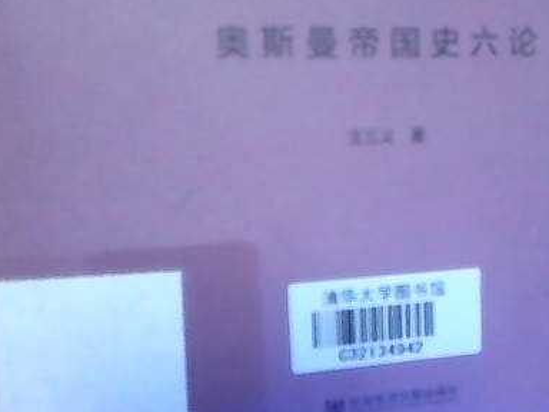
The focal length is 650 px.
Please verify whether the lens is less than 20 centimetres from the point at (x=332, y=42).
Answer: Yes.
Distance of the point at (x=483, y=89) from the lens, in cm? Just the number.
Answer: 13
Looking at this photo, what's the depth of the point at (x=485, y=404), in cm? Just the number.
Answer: 14
